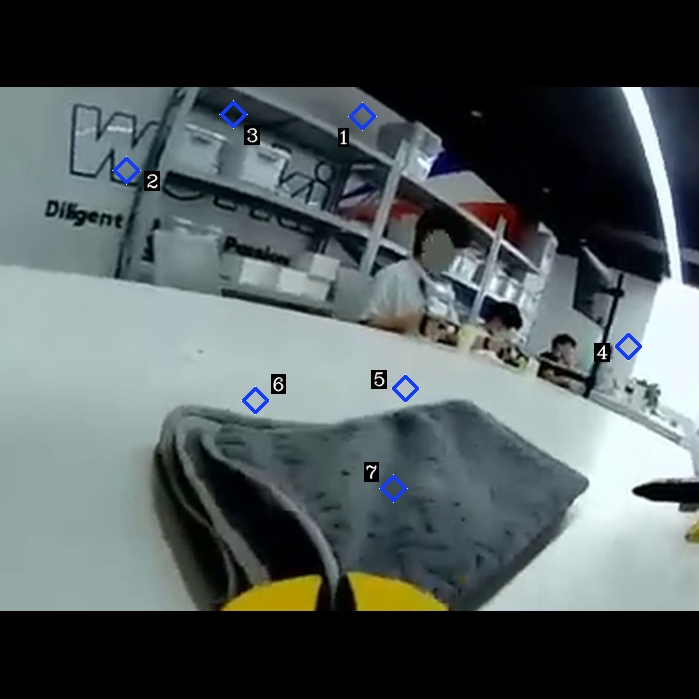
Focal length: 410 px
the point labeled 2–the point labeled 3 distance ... 0.79 m
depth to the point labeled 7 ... 0.23 m
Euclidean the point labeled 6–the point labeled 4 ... 6.61 m
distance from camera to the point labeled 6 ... 0.39 m
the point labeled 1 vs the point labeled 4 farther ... The point labeled 4
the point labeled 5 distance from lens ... 0.64 m
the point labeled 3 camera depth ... 2.32 m
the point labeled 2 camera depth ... 2.10 m
